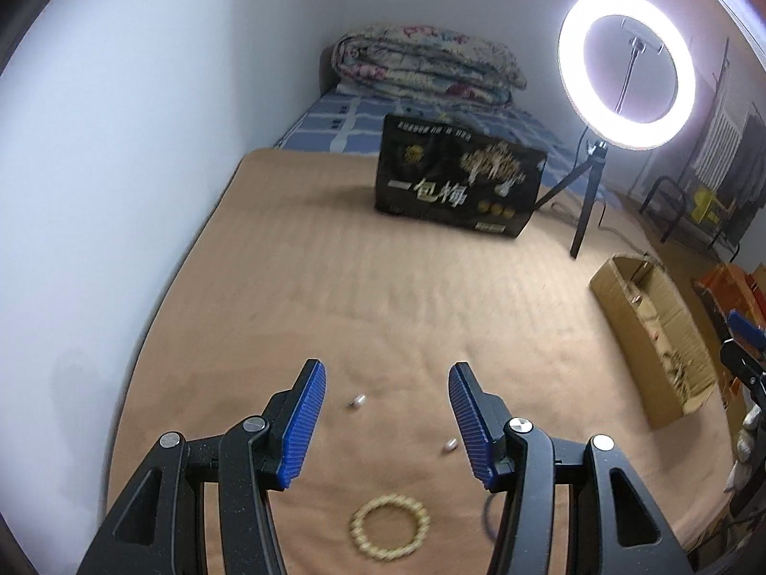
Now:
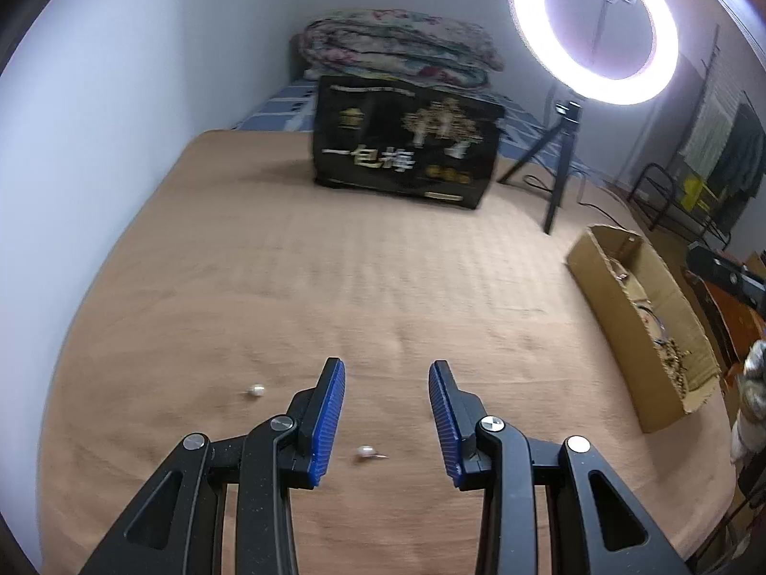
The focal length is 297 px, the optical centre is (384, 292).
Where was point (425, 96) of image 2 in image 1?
[480, 139]
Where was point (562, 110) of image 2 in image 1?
[591, 151]
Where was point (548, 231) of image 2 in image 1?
[574, 256]
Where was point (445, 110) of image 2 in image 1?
[497, 153]
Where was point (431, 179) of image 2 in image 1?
[480, 213]
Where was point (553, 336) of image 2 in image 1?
[581, 350]
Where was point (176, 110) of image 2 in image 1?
[230, 128]
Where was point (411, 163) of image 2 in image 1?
[464, 198]
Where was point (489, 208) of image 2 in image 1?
[526, 237]
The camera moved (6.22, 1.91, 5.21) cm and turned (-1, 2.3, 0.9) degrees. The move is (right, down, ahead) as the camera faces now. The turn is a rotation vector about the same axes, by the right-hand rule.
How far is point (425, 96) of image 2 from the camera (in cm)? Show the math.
Match in image 1: (480, 139)
Lens distortion: too large to triangulate
Estimated depth ≈ 28.7 cm
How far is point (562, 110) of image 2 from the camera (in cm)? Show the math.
Match in image 1: (591, 151)
Lens distortion: too large to triangulate
Estimated depth ≈ 30.1 cm
